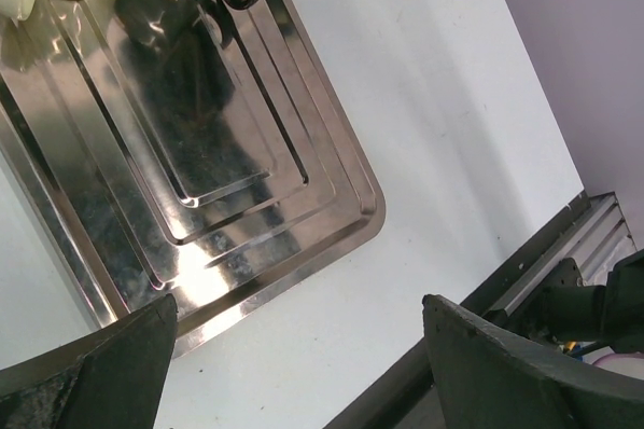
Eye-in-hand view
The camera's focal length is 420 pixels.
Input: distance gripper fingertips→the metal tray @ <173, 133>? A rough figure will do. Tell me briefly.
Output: 21 cm from the fingertips.
